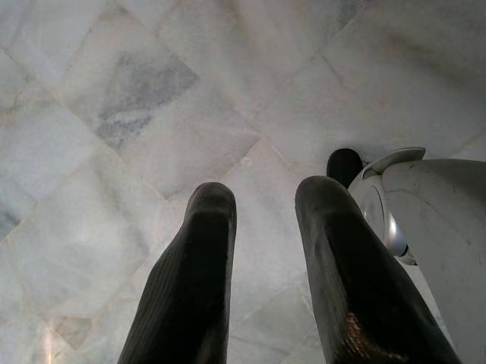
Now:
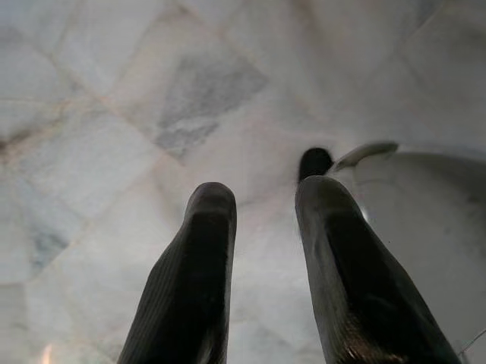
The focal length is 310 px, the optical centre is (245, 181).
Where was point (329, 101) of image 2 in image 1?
[253, 98]
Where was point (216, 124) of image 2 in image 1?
[150, 117]
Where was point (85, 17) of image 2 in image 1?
[37, 14]
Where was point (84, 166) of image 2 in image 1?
[35, 151]
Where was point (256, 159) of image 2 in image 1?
[184, 151]
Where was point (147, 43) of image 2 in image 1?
[91, 40]
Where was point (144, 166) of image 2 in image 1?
[86, 154]
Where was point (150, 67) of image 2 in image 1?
[93, 63]
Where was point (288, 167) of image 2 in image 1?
[213, 161]
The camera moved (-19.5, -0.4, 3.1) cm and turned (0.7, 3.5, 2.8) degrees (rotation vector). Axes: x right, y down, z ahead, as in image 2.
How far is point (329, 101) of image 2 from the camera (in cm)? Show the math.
Match in image 1: (253, 98)
Lens distortion: small
Corrected for the turn = (253, 98) rotated by (-0.7, -3.5, -2.8) degrees = (230, 102)
Shift in x = 230 - 329 = -99 px
Pixels from centre = 230 - 245 = -15 px
Depth = (focal length * move right - pixels from centre * move ahead) / shift = (310 * (-19.5) - (-15) * 3.1) / (-99) = (-6045 - (-46.5)) / (-99) = -5998.5 / (-99) = 60.6 cm
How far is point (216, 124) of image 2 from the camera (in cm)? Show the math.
Match in image 1: (150, 117)
Lens distortion: small
Corrected for the turn = (150, 117) rotated by (-0.7, -3.5, -2.8) degrees = (126, 125)
Shift in x = 126 - 216 = -90 px
Pixels from centre = 126 - 245 = -119 px
Depth = (focal length * move right - pixels from centre * move ahead) / shift = (310 * (-19.5) - (-119) * 3.1) / (-90) = (-6045 - (-368.9)) / (-90) = -5676.1 / (-90) = 63.1 cm
